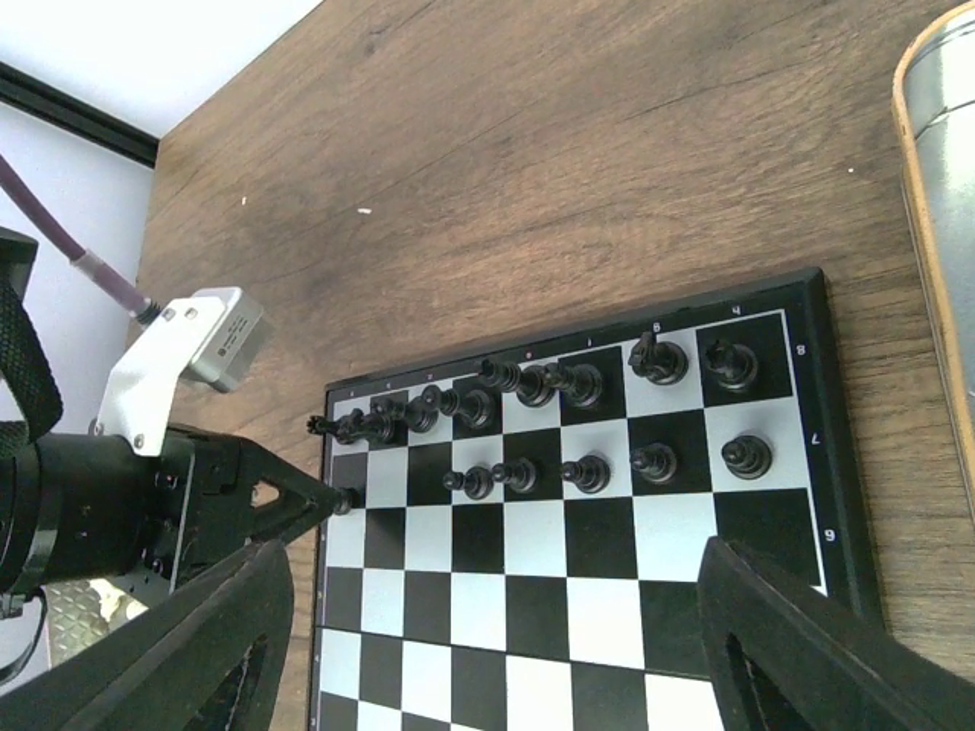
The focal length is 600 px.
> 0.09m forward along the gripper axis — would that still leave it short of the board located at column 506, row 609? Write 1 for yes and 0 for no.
1
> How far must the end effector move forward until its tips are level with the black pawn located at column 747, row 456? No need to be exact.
4in
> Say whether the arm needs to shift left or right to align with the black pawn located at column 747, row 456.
Right
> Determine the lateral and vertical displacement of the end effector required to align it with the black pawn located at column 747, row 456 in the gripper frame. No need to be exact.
Right 3in, down 2in
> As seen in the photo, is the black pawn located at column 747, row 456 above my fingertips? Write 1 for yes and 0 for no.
1
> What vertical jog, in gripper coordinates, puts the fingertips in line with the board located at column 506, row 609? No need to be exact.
Down 5in
